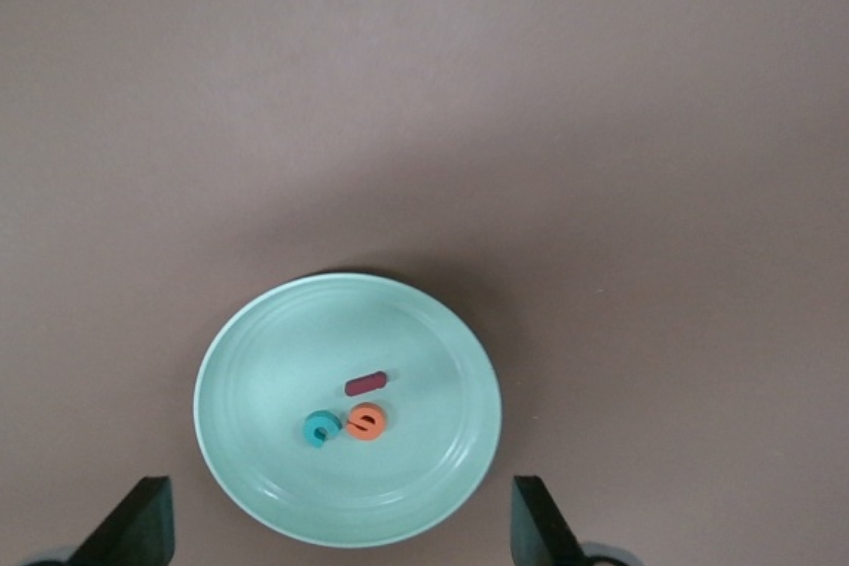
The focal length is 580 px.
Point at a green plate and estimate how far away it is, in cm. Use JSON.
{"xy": [235, 421], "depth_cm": 38.0}
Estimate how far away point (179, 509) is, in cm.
41.2
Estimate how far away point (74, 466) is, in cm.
40.2
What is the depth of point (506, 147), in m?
0.344
